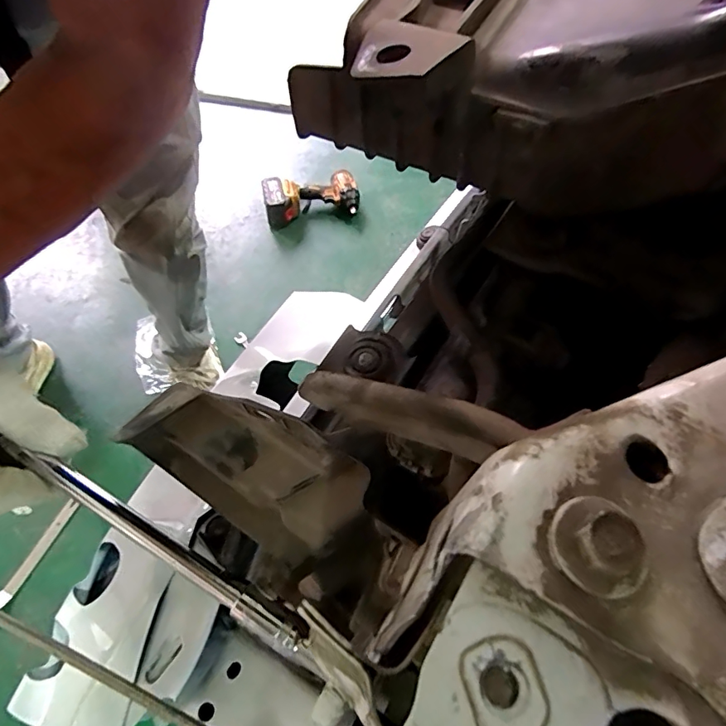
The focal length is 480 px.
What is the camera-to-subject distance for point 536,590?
0.277ft

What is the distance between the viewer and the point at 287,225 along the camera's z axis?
4.107 feet

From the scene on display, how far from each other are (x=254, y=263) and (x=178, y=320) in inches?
17.59

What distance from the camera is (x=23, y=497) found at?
0.31 meters

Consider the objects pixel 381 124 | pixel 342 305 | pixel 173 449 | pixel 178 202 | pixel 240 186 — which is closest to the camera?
pixel 381 124

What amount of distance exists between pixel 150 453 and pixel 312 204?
42.27 inches

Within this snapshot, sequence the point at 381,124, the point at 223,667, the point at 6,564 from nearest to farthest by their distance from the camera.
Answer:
the point at 381,124
the point at 223,667
the point at 6,564

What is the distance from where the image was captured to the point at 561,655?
0.270 feet

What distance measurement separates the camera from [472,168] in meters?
0.23

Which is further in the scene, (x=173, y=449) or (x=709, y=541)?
(x=173, y=449)

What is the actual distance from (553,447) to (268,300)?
1.09m

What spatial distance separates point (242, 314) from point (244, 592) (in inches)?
34.47

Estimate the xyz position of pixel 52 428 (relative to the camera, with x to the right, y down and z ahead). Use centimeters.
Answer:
(-20.6, 4.3, 31.7)

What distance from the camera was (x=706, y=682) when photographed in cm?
7.9

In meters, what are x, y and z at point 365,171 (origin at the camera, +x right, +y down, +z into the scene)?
(0.008, -0.552, 1.376)

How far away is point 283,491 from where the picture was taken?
272mm

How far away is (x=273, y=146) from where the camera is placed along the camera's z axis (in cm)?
144.0

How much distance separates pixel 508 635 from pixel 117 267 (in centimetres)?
128.6

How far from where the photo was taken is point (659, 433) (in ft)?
0.33

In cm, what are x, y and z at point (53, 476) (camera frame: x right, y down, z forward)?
(-20.3, 7.4, 31.4)

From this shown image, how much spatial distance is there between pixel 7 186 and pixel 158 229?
34.8cm

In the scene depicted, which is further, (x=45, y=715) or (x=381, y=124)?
(x=45, y=715)

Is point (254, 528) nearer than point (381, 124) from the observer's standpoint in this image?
No
